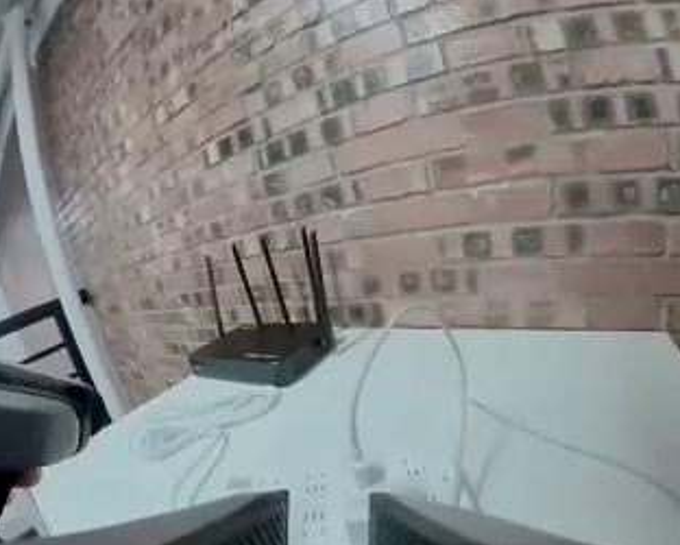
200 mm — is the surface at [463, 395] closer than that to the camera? No
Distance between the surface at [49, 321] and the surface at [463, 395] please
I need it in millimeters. 1931 mm
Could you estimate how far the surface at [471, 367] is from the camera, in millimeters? 422 mm
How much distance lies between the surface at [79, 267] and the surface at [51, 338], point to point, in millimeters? 409 mm
